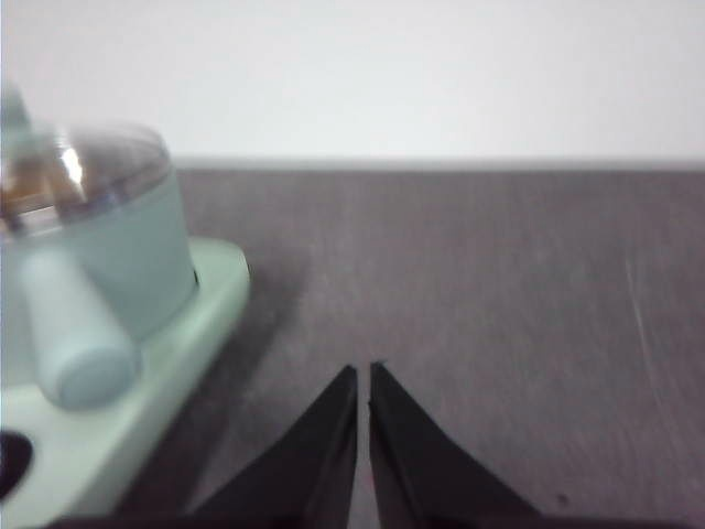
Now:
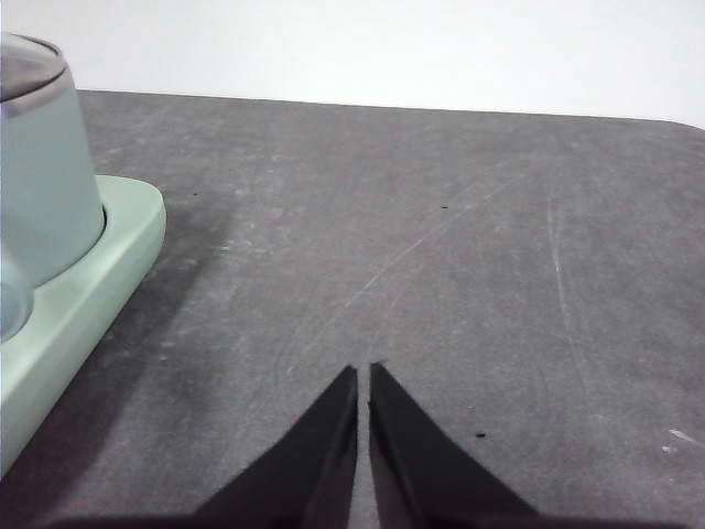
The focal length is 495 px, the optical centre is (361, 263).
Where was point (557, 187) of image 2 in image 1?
[636, 236]
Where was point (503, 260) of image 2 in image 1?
[580, 313]
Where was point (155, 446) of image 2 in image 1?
hidden
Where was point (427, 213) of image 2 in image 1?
[498, 265]
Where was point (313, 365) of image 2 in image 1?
hidden
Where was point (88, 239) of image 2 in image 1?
[182, 296]
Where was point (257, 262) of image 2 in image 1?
[330, 316]
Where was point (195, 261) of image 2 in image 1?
[274, 314]
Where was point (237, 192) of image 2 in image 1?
[311, 247]
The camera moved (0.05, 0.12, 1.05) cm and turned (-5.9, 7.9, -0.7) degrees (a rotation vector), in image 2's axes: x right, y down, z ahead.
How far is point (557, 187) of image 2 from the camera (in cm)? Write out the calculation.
Match in image 1: (636, 236)
Lens distortion: small
Corrected for the turn = (636, 236) rotated by (5.9, -7.9, 0.7) degrees = (555, 190)
Parallax in y = 190 - 187 = 3 px, too small to triangulate
Depth ≈ 49.3 cm
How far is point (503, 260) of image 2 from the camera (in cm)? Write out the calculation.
Match in image 1: (580, 313)
Lens distortion: small
Corrected for the turn = (580, 313) rotated by (5.9, -7.9, 0.7) degrees = (501, 263)
Parallax in y = 263 - 260 = 3 px, too small to triangulate
Depth ≈ 38.0 cm
